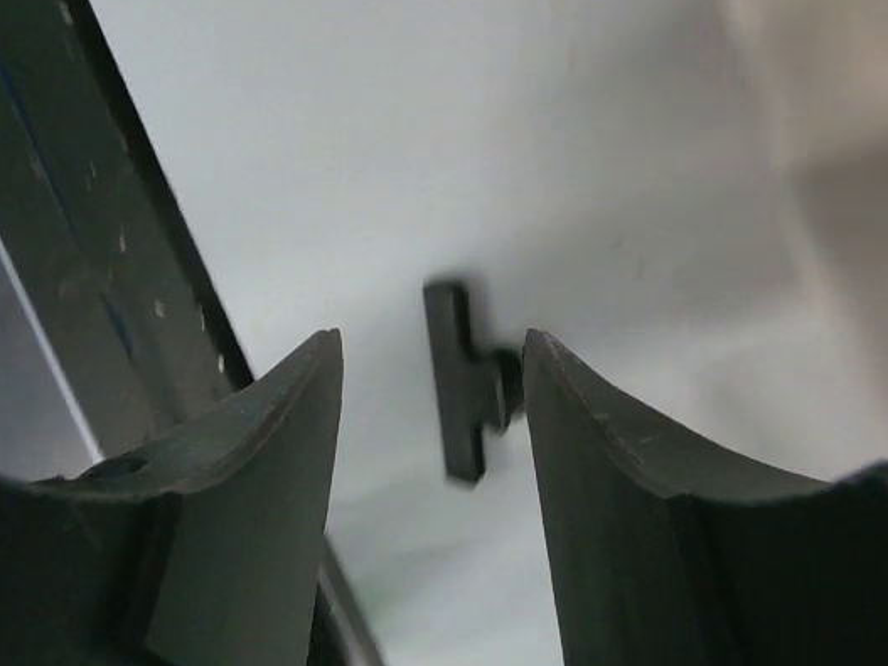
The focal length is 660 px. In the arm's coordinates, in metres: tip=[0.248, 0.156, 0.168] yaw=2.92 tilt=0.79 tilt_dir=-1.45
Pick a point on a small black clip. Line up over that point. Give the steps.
Small black clip: at (481, 386)
Where the gripper would land: (540, 252)
Error right in the picture ~ -0.025 m
Error up in the picture ~ -0.063 m
Picture right, in the arm's axes = (cos(yaw), sin(yaw)) = (cos(2.92), sin(2.92)) = (-0.976, 0.220)
Picture up, in the arm's axes = (-sin(yaw), cos(yaw)) = (-0.220, -0.976)
Move = error right * picture right + error up * picture up = -0.025 * (-0.976, 0.220) + (-0.063) * (-0.220, -0.976) = (0.038, 0.056) m
Goal = tip + move = (0.248, 0.156) + (0.038, 0.056) = (0.286, 0.212) m
Distance to move = sqrt(0.038**2 + 0.056**2) = 0.068 m
Lined up to begin with (within 0.02 m)? 0.068 >= 0.02, so no
